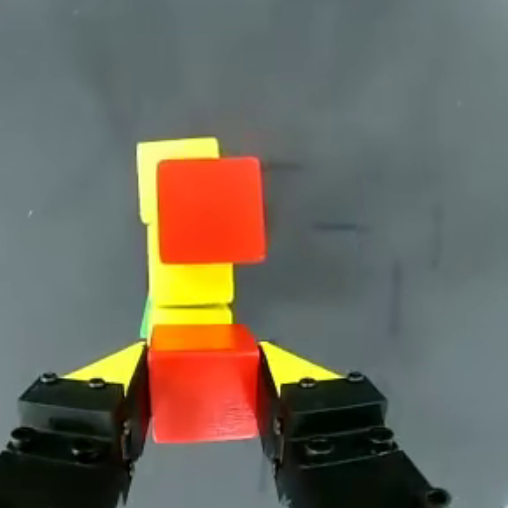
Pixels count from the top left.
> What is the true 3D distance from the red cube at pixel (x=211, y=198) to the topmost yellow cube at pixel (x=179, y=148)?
0.039 m
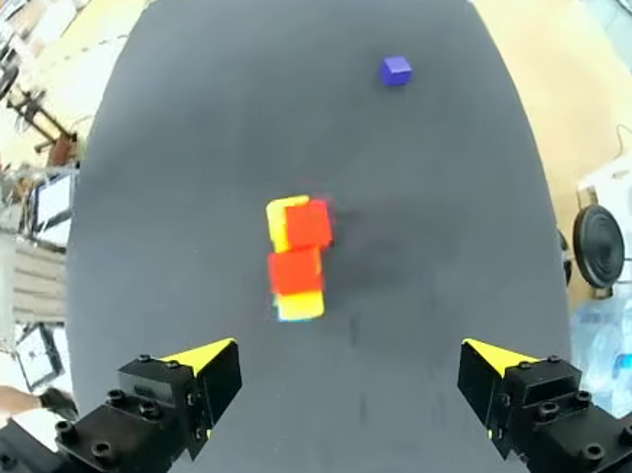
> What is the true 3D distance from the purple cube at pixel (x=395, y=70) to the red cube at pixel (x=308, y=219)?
0.265 m
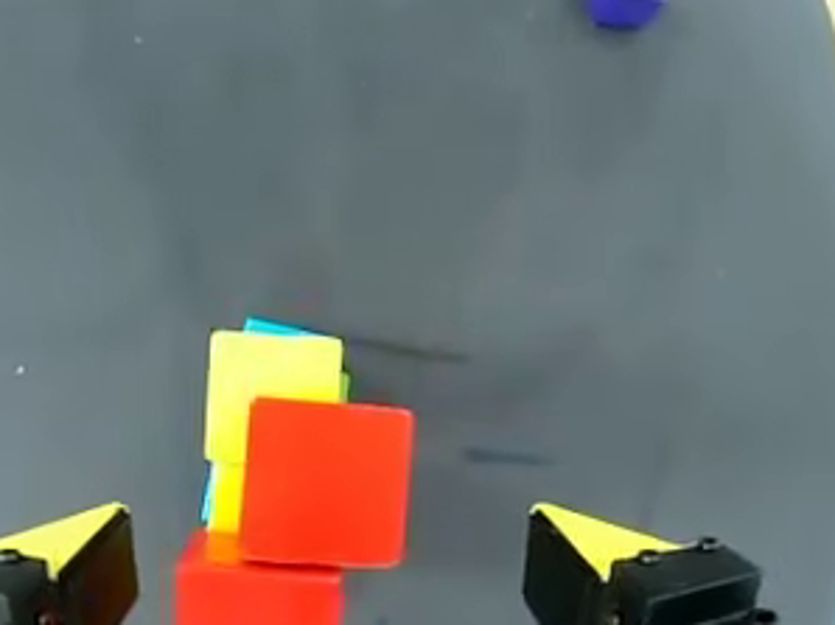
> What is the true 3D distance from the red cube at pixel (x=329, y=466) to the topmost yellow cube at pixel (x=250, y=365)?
0.039 m
